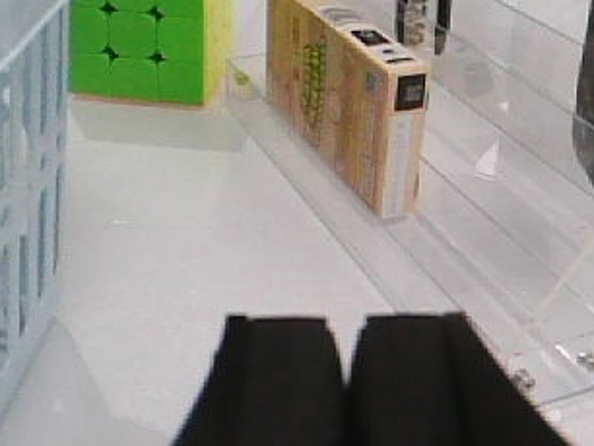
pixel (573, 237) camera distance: 0.49 meters.
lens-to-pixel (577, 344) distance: 0.42 meters.
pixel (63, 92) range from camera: 0.34 meters.
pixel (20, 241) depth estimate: 0.33 meters.
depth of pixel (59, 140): 0.36 meters.
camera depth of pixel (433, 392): 0.10 meters.
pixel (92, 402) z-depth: 0.38 meters.
